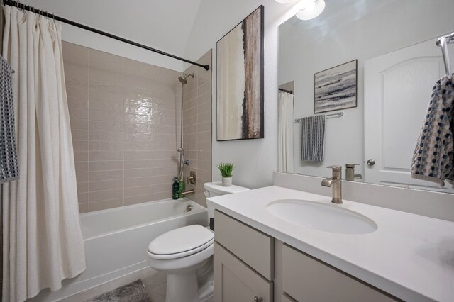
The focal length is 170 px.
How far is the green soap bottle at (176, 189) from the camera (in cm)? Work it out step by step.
Edges: (176, 177), (175, 199)
Actual size ≈ 28.7 cm
Size in pixels = √((176 - 175)² + (199 - 177)²) = 22 px
Depth = focal length · actual size / size in pixels = 170 · 28.7 / 22 = 221.8 cm
